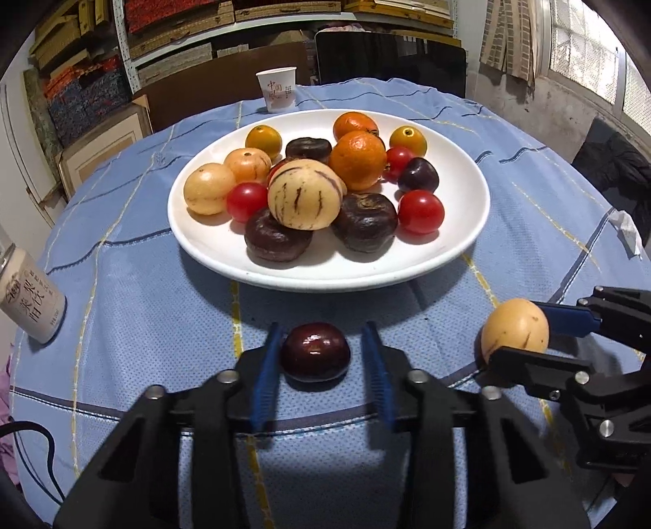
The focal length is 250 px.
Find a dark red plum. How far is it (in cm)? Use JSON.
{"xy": [315, 351], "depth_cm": 9.9}
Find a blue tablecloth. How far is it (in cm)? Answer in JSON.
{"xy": [134, 285], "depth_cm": 15.5}
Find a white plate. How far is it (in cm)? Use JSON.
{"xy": [195, 244], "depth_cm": 12.9}
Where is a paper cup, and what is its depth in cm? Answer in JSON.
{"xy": [277, 90], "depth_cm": 34.9}
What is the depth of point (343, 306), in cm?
14.0
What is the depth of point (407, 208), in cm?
14.3
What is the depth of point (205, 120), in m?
0.410
